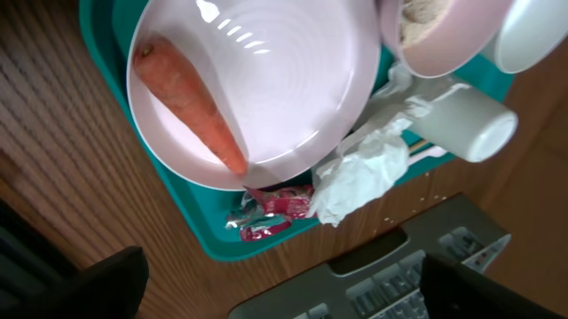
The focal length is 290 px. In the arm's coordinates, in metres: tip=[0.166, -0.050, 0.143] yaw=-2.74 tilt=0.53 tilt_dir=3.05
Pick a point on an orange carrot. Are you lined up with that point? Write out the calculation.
Orange carrot: at (166, 72)
Spot straight below the gripper: (195, 104)
Offset right in the picture ≈ -0.012 m
Offset up in the picture ≈ 0.023 m
Picture right, in the arm's axes = (cos(yaw), sin(yaw)) = (cos(-2.74), sin(-2.74)) = (-0.920, -0.391)
Picture up, in the arm's axes = (-sin(yaw), cos(yaw)) = (0.391, -0.920)
Move = offset right × picture right + offset up × picture up = -0.012 × (-0.920, -0.391) + 0.023 × (0.391, -0.920) = (0.020, -0.016) m
Target = tip + move = (0.166, -0.050) + (0.020, -0.016) = (0.186, -0.066) m
Length of the move = √(0.020² + (-0.016)²) = 0.026 m
Lined up (within 0.02 m)? 0.026 ≥ 0.02, so no
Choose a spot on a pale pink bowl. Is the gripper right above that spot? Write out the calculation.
Pale pink bowl: at (458, 38)
Spot straight below the gripper: (195, 104)
Offset right in the picture ≈ 0.216 m
Offset up in the picture ≈ 0.016 m
Picture right, in the arm's axes = (cos(yaw), sin(yaw)) = (cos(-2.74), sin(-2.74)) = (-0.920, -0.391)
Picture up, in the arm's axes = (-sin(yaw), cos(yaw)) = (0.391, -0.920)
Move = offset right × picture right + offset up × picture up = 0.216 × (-0.920, -0.391) + 0.016 × (0.391, -0.920) = (-0.192, -0.099) m
Target = tip + move = (0.166, -0.050) + (-0.192, -0.099) = (-0.026, -0.149) m
Length of the move = √((-0.192)² + (-0.099)²) = 0.216 m
Lined up (within 0.02 m)? 0.216 ≥ 0.02, so no
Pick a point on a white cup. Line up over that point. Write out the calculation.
White cup: at (468, 125)
Spot straight below the gripper: (195, 104)
Offset right in the picture ≈ 0.227 m
Offset up in the picture ≈ -0.053 m
Picture right, in the arm's axes = (cos(yaw), sin(yaw)) = (cos(-2.74), sin(-2.74)) = (-0.920, -0.391)
Picture up, in the arm's axes = (-sin(yaw), cos(yaw)) = (0.391, -0.920)
Move = offset right × picture right + offset up × picture up = 0.227 × (-0.920, -0.391) + (-0.053) × (0.391, -0.920) = (-0.230, -0.040) m
Target = tip + move = (0.166, -0.050) + (-0.230, -0.040) = (-0.064, -0.090) m
Length of the move = √((-0.230)² + (-0.040)²) = 0.233 m
Lined up to begin with (within 0.02 m)? 0.233 ≥ 0.02, so no
